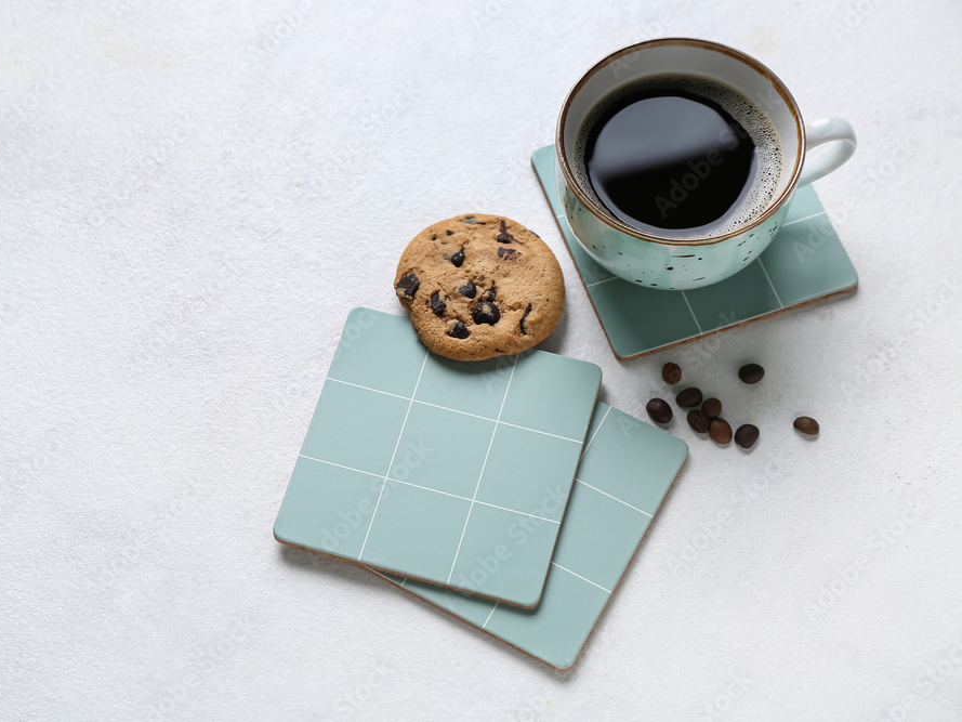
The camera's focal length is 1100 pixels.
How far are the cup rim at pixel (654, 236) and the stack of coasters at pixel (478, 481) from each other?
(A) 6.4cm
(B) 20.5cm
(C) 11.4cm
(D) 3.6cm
C
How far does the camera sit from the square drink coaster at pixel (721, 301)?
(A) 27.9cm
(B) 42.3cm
B
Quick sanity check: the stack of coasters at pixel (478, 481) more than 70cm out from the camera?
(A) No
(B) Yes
A
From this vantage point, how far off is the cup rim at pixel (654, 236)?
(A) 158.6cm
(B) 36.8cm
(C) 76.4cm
B
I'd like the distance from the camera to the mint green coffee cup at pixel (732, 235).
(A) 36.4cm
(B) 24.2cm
A
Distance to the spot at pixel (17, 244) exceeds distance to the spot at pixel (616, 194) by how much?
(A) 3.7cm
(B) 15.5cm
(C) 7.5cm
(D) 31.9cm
C
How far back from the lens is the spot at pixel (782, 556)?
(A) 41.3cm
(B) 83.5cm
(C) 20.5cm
A
